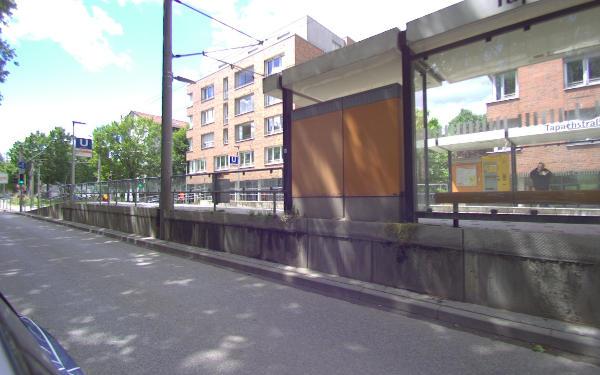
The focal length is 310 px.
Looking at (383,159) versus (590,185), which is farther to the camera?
(383,159)

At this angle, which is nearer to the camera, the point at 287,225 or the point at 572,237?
the point at 572,237

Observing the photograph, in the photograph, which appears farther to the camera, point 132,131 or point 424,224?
point 132,131

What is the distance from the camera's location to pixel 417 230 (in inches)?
157

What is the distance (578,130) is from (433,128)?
359 inches

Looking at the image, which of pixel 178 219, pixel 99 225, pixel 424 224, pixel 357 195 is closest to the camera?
pixel 424 224

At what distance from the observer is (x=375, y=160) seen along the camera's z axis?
178 inches

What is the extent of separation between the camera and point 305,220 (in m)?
5.28

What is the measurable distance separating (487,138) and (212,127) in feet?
98.7

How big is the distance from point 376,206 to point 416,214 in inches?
23.7

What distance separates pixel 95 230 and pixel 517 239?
41.5ft

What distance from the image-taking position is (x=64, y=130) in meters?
65.0

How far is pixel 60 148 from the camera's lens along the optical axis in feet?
218

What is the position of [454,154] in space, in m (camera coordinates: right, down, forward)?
(1.96, -0.38, 3.85)

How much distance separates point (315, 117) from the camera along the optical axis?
5267 mm

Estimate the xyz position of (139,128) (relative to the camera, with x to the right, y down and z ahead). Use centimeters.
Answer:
(-2461, -891, 4939)

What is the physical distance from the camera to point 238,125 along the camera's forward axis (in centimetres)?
3276

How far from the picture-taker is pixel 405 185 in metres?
4.27

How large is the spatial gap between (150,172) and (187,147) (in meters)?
12.1

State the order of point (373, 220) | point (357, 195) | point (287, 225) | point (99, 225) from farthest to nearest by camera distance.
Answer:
1. point (99, 225)
2. point (287, 225)
3. point (357, 195)
4. point (373, 220)

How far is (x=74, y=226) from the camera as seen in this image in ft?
43.2

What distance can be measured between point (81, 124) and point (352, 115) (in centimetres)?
1623

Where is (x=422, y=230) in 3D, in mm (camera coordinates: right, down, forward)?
(1623, 549, 3972)
